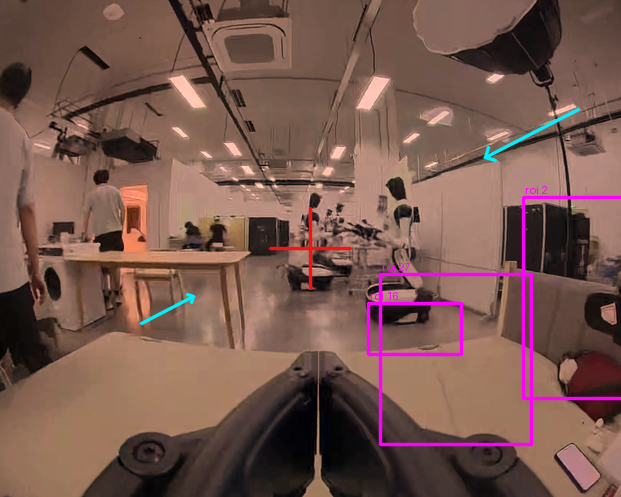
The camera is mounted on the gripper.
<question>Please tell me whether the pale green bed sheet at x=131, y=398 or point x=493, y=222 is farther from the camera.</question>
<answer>point x=493, y=222</answer>
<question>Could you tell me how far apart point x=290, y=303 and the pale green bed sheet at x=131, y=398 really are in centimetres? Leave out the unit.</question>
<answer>272</answer>
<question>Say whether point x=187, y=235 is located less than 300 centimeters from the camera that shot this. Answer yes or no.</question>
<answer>no</answer>
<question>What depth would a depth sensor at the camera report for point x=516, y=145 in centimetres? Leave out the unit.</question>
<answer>506</answer>
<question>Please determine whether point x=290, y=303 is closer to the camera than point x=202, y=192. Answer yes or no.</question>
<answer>yes</answer>
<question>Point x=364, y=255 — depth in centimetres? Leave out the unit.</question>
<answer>428</answer>
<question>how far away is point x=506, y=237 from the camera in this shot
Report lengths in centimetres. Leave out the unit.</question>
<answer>341</answer>
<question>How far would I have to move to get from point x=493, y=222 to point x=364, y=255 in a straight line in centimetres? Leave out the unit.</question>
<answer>240</answer>
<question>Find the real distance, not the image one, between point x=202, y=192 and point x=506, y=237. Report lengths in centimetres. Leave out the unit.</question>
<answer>857</answer>
